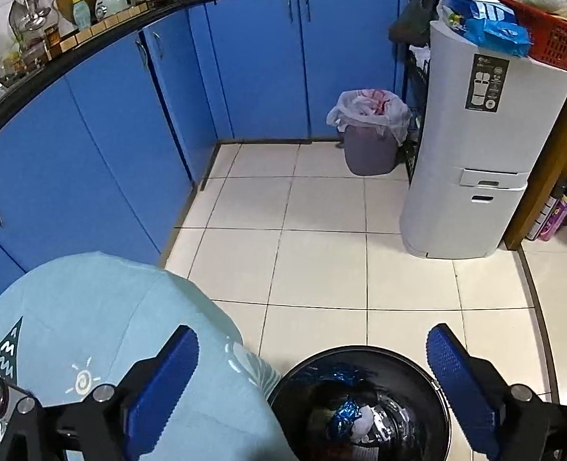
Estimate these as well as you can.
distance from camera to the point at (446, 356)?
Around 8.6 cm

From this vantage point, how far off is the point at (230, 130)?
Around 147.2 cm

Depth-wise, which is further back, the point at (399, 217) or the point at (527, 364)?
The point at (399, 217)

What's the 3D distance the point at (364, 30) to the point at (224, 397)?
Around 124.9 cm

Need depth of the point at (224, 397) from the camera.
Around 20.2 cm

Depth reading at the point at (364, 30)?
Around 99.1 cm

